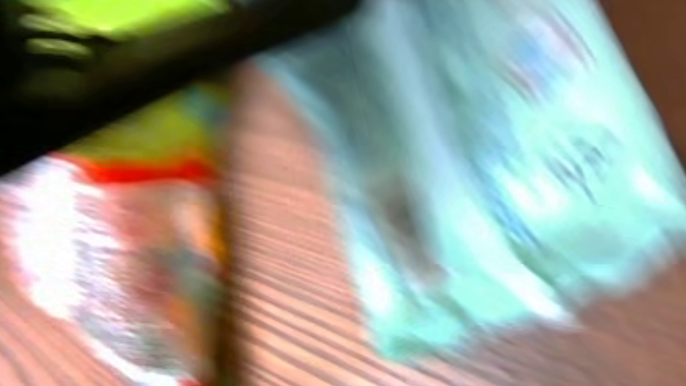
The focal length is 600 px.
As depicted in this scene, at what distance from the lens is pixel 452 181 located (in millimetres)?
129

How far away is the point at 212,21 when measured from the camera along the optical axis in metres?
0.11

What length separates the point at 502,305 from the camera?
0.13 meters

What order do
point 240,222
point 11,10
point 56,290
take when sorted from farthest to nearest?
point 56,290, point 240,222, point 11,10

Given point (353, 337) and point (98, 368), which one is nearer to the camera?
point (353, 337)

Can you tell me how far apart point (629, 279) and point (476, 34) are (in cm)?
5.8

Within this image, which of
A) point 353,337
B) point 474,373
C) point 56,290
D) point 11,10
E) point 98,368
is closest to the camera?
point 11,10

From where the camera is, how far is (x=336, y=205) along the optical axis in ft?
0.54

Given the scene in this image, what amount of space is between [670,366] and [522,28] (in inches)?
2.86

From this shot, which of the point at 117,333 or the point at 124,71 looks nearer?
the point at 124,71

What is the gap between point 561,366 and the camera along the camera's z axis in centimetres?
13.0

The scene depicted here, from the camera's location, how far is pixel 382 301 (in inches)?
6.08

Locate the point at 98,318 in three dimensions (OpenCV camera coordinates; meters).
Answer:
(-0.083, 0.043, 0.200)

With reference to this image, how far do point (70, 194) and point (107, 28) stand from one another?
5.4 centimetres

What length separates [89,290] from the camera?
0.20 metres

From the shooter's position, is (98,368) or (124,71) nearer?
(124,71)

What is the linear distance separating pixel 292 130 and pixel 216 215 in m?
0.05

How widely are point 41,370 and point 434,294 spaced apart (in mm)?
268

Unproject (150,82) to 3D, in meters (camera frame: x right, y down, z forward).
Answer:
(-0.032, -0.018, 0.101)

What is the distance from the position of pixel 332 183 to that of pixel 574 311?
69mm

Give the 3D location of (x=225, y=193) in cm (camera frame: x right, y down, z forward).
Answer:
(-3.8, 0.0, 19.5)

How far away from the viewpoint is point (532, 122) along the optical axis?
119 mm

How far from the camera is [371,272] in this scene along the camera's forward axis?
0.504ft
